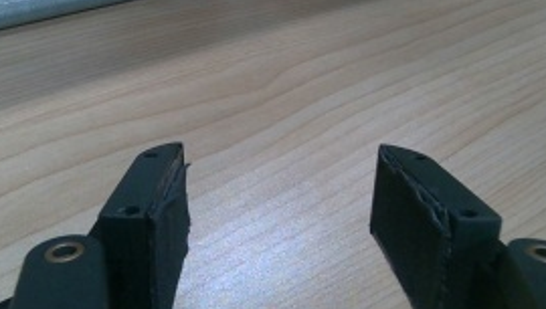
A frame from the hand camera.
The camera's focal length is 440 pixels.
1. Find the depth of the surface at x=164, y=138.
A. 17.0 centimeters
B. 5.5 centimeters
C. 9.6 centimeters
A.
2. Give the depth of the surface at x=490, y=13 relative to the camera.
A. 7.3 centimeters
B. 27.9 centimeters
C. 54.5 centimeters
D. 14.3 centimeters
B.
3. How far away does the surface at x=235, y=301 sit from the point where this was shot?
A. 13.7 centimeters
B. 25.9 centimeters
A.
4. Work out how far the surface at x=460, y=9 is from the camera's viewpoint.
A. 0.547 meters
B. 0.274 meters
B.
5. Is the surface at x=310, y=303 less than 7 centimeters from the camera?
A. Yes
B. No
B.
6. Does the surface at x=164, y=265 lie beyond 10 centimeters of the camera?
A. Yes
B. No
B.
